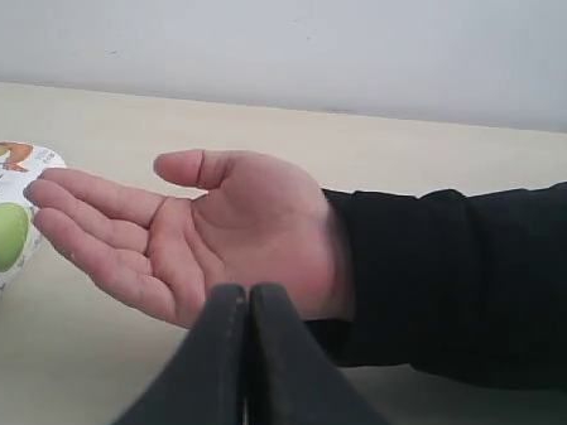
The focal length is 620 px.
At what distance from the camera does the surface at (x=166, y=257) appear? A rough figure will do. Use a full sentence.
From where the picture was taken, the surface at (x=166, y=257) is about 11 in away.
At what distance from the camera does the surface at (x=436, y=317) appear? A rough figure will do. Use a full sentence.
From where the picture was taken, the surface at (x=436, y=317) is about 11 in away.
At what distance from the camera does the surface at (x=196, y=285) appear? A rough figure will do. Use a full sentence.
From where the picture was taken, the surface at (x=196, y=285) is about 10 in away.
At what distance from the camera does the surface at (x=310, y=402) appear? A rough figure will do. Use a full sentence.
From where the picture was taken, the surface at (x=310, y=402) is about 3 in away.
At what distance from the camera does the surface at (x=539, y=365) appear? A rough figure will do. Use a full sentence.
From where the picture was taken, the surface at (x=539, y=365) is about 11 in away.
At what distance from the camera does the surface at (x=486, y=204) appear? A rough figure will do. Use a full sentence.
From where the picture was taken, the surface at (x=486, y=204) is about 12 in away.
